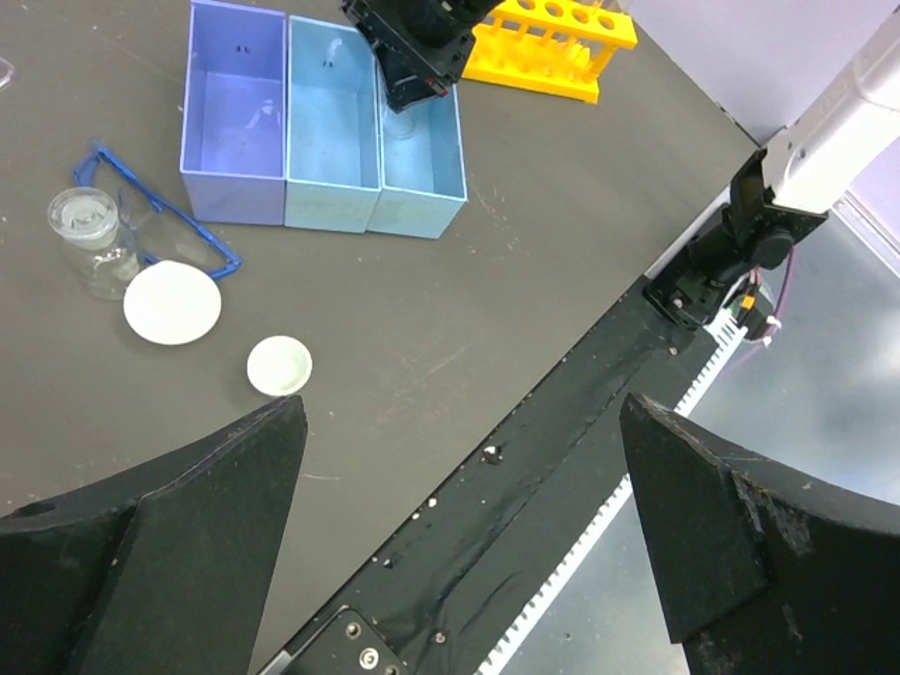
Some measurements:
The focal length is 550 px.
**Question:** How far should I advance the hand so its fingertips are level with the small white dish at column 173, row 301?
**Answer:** 20.7 centimeters

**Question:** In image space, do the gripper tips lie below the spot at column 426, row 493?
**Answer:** no

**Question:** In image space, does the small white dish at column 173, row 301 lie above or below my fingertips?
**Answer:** above

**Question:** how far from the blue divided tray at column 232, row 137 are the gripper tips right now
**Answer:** 44.8 centimeters

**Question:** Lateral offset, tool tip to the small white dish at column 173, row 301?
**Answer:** 22.0 centimeters left

